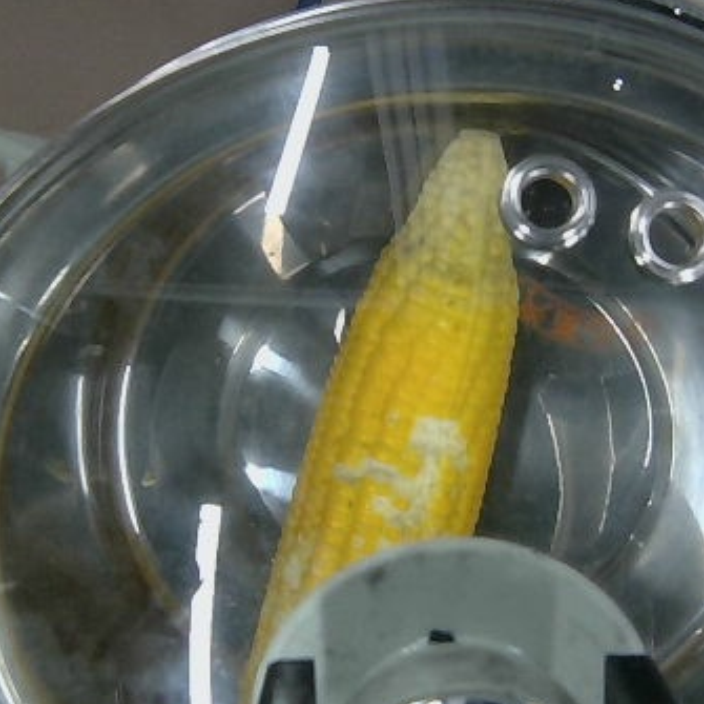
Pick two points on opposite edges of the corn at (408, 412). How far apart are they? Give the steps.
Real size ≈ 4.4 cm
Edges: (327, 389), (495, 437)
Size in the image = √((495 - 327)² + (437 - 389)²) = 175 px
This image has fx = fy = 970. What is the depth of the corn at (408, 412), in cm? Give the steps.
Depth = focal length · real size / size in the image = 970 · 4.4 / 175 = 24.4 cm
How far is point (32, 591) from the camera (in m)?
0.227
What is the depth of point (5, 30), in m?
0.305
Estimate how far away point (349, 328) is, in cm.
25.1
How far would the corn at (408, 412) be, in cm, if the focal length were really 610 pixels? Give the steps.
Depth = focal length · real size / size in the image = 610 · 4.4 / 175 = 15.3 cm
